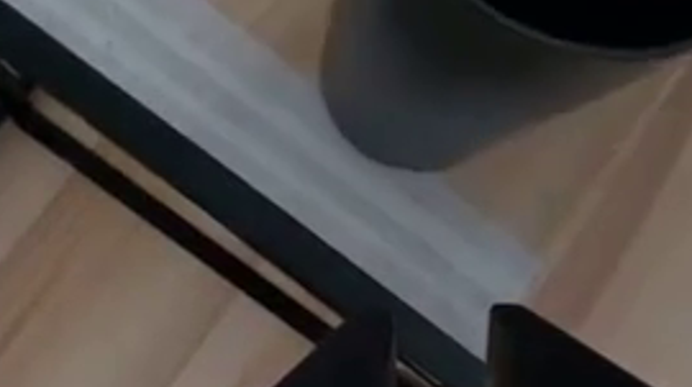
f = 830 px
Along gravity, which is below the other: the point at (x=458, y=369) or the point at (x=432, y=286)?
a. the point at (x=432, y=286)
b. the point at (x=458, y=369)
a. the point at (x=432, y=286)
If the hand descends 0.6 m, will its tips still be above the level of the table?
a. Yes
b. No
b. No
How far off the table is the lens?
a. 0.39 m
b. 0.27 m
a. 0.39 m
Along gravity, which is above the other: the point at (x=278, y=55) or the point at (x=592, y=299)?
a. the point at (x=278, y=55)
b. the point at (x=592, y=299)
a. the point at (x=278, y=55)
